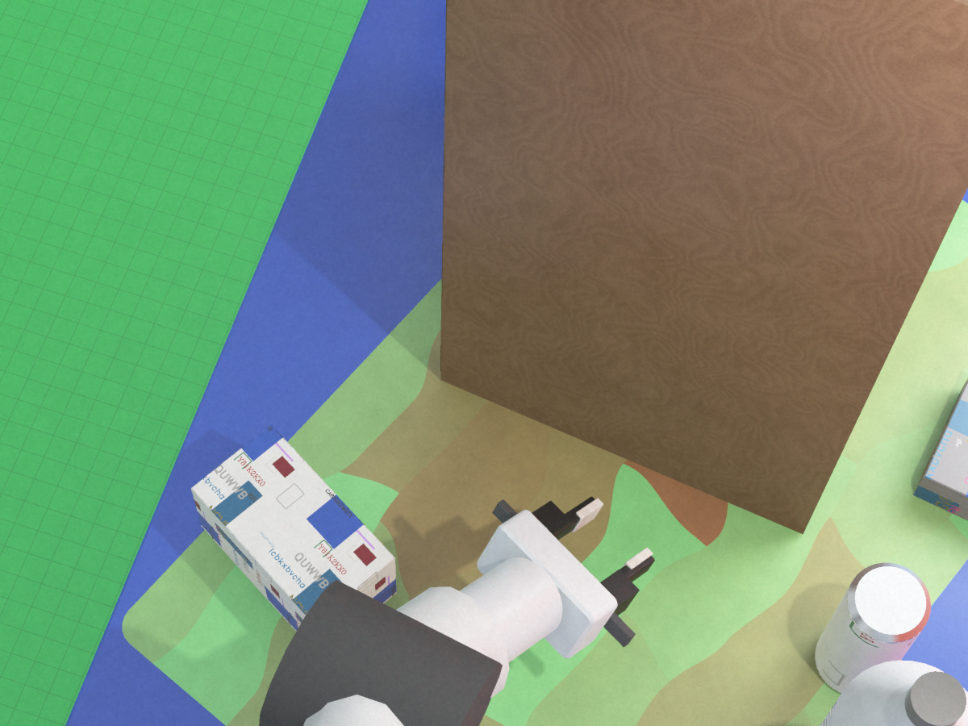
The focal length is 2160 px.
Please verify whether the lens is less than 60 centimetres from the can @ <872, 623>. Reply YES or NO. NO
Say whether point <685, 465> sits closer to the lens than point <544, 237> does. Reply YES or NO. NO
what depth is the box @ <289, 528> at 144 centimetres
